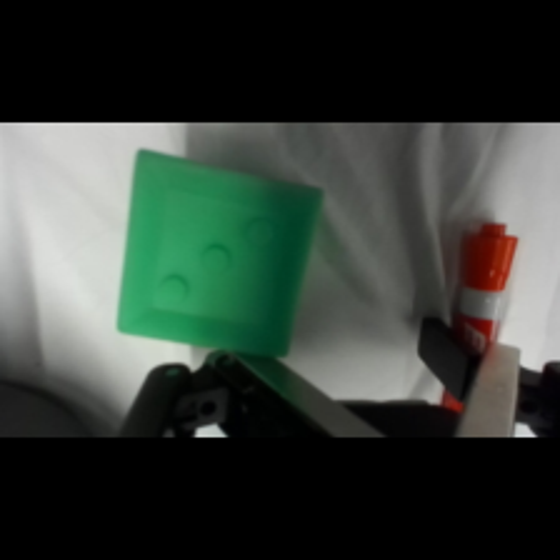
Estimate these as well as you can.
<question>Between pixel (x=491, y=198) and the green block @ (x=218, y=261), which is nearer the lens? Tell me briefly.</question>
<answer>I'd say the green block @ (x=218, y=261).</answer>
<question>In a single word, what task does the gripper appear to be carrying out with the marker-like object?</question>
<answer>Grasping</answer>
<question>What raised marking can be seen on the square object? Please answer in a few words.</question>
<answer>Three round bumps, set diagonally</answer>
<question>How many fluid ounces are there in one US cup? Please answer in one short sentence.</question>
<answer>One US cup contains eight US fluid ounces.</answer>
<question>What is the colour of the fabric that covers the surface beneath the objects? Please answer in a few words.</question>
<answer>White or pale grey</answer>
